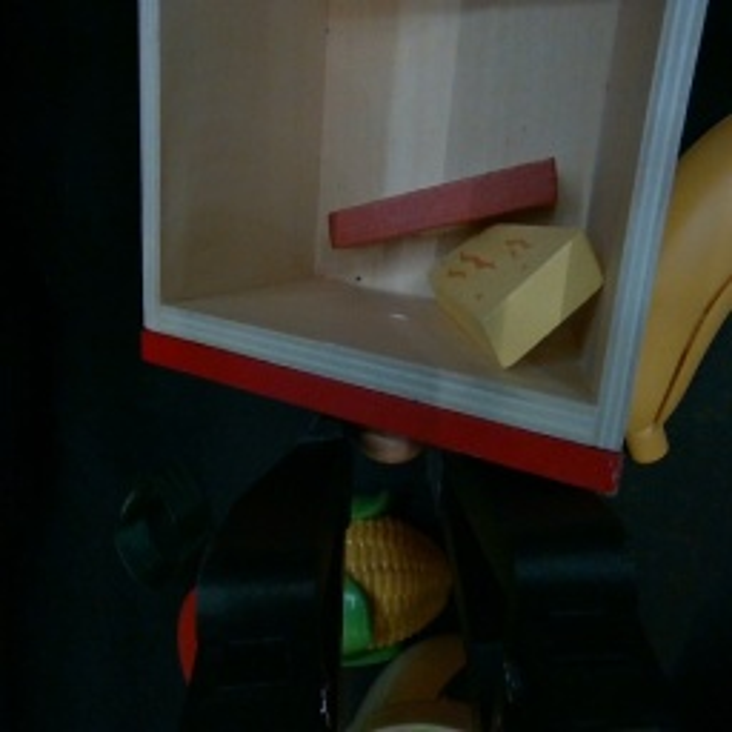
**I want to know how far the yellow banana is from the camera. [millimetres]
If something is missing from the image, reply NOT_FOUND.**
129 millimeters

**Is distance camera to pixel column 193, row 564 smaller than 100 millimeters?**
no

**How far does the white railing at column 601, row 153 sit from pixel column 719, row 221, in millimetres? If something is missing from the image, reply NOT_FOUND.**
NOT_FOUND

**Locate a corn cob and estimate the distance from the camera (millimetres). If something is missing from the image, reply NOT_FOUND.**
column 387, row 581, 176 millimeters

